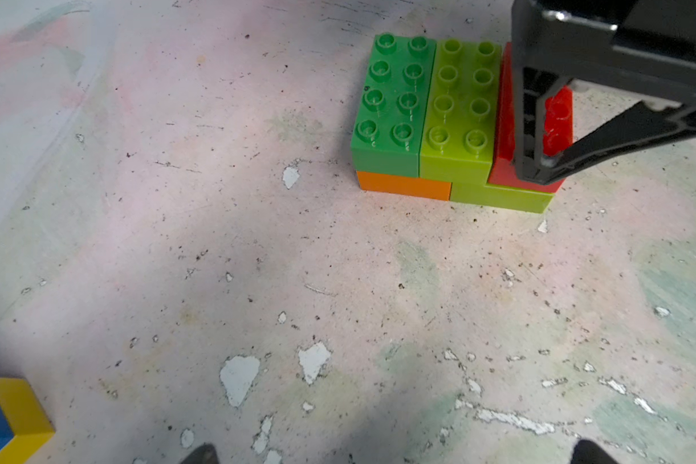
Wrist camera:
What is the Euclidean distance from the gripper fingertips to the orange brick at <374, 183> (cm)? ~12.2 centimeters
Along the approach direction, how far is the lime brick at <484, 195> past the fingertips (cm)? ~11.0 centimeters
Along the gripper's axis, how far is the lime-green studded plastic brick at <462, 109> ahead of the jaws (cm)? ~11.2 centimeters
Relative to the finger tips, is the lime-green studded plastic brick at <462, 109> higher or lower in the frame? higher
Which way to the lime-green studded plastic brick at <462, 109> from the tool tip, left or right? right
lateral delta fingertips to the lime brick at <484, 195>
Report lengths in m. 0.043 meters right
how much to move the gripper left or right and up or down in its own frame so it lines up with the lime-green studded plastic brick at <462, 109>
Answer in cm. 3.0 centimeters right; 5.5 centimeters up
